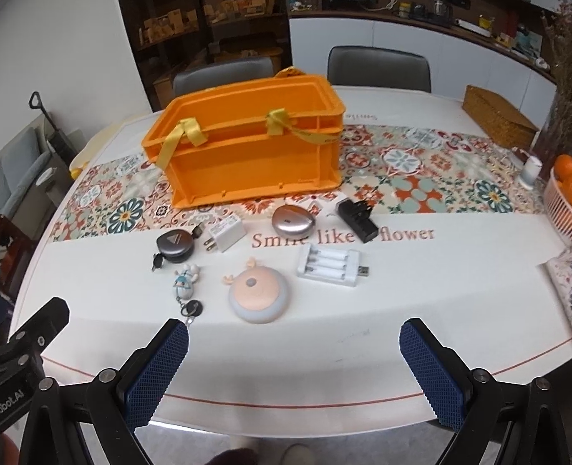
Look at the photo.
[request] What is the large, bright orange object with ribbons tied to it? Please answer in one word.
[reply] Bin
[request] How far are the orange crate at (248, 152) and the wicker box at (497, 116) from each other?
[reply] roughly 67.3 cm
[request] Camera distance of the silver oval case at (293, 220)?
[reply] Roughly 35.1 cm from the viewpoint.
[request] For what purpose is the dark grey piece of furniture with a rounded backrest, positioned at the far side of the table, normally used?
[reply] It is normally used for sitting.
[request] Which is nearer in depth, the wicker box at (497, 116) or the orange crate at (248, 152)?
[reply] the orange crate
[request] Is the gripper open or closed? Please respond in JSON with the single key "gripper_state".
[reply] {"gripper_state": "open"}
